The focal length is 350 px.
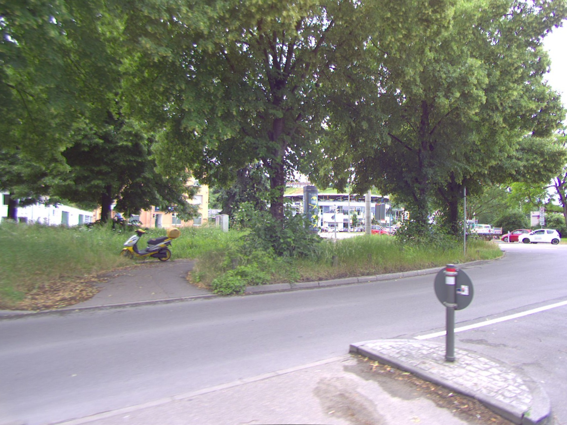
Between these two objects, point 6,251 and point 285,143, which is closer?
point 6,251

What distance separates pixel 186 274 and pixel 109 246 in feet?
15.6

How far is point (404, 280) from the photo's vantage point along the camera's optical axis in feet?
30.7

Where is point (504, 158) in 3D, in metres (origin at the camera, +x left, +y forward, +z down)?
(-12.70, 19.69, -2.96)

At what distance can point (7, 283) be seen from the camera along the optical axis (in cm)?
655

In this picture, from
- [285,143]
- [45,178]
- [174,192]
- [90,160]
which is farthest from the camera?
[174,192]

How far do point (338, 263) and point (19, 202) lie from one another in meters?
17.5

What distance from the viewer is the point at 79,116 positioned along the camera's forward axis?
9.93 m

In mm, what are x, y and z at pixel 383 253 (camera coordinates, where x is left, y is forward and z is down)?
(-3129, 10851, 1239)

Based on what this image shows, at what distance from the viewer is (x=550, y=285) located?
8.18 m

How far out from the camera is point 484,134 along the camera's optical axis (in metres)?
16.4

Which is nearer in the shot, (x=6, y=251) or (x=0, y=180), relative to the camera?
(x=6, y=251)

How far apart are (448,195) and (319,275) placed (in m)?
17.3

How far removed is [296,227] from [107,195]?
15097mm

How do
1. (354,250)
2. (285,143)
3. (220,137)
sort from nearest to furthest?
(220,137) → (354,250) → (285,143)

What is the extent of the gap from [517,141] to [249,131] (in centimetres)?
1772

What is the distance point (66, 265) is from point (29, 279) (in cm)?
164

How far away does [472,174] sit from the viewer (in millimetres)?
20047

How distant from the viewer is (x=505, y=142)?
17.0 metres

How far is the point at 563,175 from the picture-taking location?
42.2 m

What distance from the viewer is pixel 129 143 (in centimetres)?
1740

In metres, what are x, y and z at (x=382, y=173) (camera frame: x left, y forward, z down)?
(-4.89, 17.18, -1.87)

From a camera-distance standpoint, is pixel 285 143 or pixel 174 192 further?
pixel 174 192
